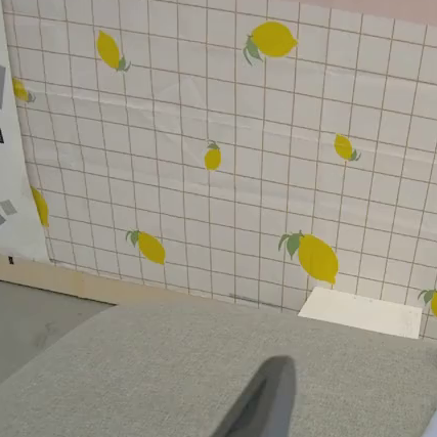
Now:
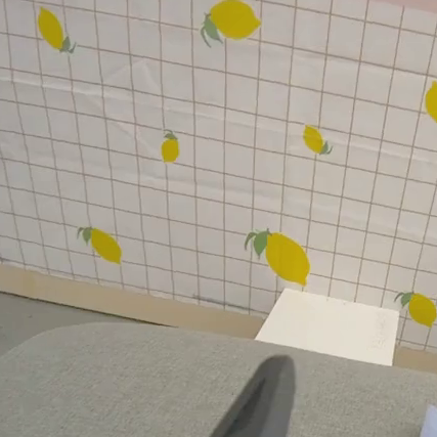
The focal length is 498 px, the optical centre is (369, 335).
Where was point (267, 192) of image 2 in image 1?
[301, 197]
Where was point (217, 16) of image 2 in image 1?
[258, 37]
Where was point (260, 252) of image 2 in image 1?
[293, 253]
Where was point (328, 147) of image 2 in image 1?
[357, 155]
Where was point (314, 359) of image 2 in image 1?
[350, 329]
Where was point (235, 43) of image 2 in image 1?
[274, 61]
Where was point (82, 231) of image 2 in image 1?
[130, 234]
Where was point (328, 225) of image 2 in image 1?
[356, 227]
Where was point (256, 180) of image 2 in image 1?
[290, 185]
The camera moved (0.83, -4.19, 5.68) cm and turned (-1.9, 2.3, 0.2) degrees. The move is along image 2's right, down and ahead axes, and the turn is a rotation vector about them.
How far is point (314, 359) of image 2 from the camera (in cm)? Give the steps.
Same point in image 1: (350, 329)
Lens distortion: small
Without the rotation = (350, 329) rotated by (1.9, -2.3, -0.2) degrees = (330, 313)
Parallax in y = 313 - 359 = -46 px
Pixels from centre = 313 - 335 = -22 px
Depth = (focal length * move down - pixels from centre * move ahead) / parallax = (498 * (-4.19) - (-22) * 5.68) / (-46) = (-2086.62 - (-124.96)) / (-46) = -1961.66 / (-46) = 42.6 cm
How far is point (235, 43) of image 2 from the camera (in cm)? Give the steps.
Same point in image 1: (274, 61)
Lens distortion: small
Without the rotation = (274, 61) rotated by (1.9, -2.3, -0.2) degrees = (250, 37)
Parallax in x = 250 - 235 = 15 px
Pixels from centre = 250 - 369 = -119 px
Depth = (focal length * move right - pixels from centre * move ahead) / parallax = (498 * 0.83 - (-119) * 5.68) / 15 = (413.34 - (-675.92)) / 15 = 1089.26 / 15 = 72.6 cm
